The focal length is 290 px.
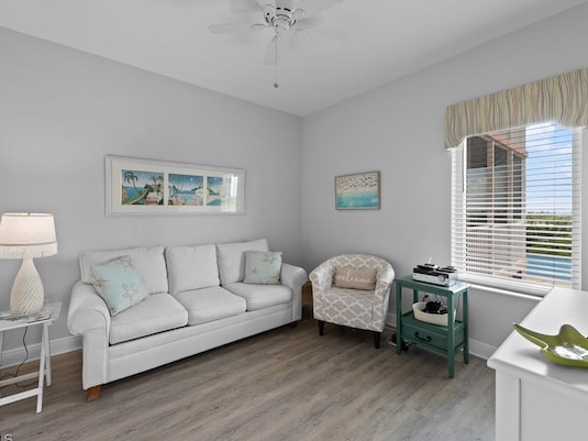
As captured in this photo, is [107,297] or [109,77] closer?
[107,297]

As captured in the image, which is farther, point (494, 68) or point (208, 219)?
point (208, 219)

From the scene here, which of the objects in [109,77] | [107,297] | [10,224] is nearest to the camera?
[10,224]

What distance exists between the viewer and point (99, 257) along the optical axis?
102 inches

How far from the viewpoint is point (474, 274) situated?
2.71 meters

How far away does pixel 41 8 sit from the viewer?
2.08 meters

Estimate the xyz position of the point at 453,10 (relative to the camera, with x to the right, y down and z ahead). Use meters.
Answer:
(1.15, -1.51, 2.12)

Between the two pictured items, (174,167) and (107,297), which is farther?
(174,167)

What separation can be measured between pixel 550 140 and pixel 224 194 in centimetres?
312

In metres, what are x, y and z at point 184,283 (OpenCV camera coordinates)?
(-1.12, 0.63, 2.95)

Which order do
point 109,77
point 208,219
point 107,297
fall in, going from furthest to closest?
1. point 208,219
2. point 109,77
3. point 107,297

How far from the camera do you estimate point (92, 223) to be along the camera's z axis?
8.97 ft

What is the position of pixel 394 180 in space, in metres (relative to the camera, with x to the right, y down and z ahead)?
(1.10, -0.44, 3.23)

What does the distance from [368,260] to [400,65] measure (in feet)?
6.64

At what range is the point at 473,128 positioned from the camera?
8.47 feet

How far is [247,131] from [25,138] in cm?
222

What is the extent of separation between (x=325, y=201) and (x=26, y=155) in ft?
10.4

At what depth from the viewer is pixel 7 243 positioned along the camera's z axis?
6.13 ft

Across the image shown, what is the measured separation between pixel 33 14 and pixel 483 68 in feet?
11.9

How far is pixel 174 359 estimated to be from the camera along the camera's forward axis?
93.6 inches

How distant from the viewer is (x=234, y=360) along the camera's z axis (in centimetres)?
258

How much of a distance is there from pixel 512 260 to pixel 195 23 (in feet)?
10.5

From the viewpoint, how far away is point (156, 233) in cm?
310
